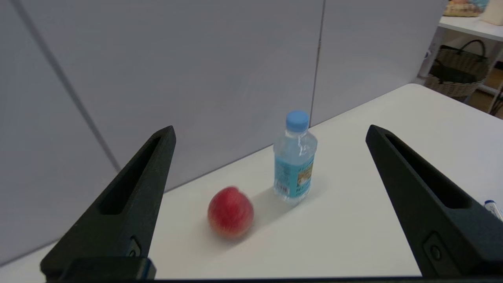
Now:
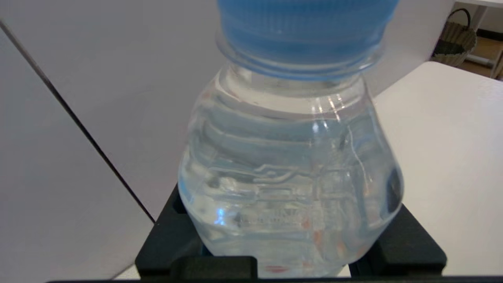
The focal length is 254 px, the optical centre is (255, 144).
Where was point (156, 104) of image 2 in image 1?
[131, 82]
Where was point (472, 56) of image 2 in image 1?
[484, 87]
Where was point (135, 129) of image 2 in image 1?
[112, 100]
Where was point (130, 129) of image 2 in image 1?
[108, 99]
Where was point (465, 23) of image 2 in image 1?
[480, 55]
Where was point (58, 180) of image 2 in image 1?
[46, 130]
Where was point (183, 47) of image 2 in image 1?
[156, 39]
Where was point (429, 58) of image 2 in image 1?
[412, 81]
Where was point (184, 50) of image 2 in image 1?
[157, 42]
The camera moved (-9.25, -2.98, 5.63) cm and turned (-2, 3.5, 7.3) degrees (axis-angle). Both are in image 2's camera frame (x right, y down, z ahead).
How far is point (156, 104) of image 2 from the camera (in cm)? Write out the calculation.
Match in image 1: (131, 82)
Lens distortion: small
Corrected for the turn = (131, 82) rotated by (2, -3.5, -7.3) degrees = (102, 88)
Disparity in x = 102 - 156 = -54 px
Pixels from centre = 102 - 255 = -153 px
Depth = (focal length * move right - pixels from centre * move ahead) / disparity = (254 * (-9.25) - (-153) * 5.63) / (-54) = (-2349.5 - (-861.39)) / (-54) = -1488.11 / (-54) = 27.6 cm
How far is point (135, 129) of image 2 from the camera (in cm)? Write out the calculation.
Match in image 1: (112, 100)
Lens distortion: small
Corrected for the turn = (112, 100) rotated by (2, -3.5, -7.3) degrees = (85, 109)
Disparity in x = 85 - 135 = -50 px
Pixels from centre = 85 - 255 = -170 px
Depth = (focal length * move right - pixels from centre * move ahead) / disparity = (254 * (-9.25) - (-170) * 5.63) / (-50) = (-2349.5 - (-957.1)) / (-50) = -1392.4 / (-50) = 27.8 cm
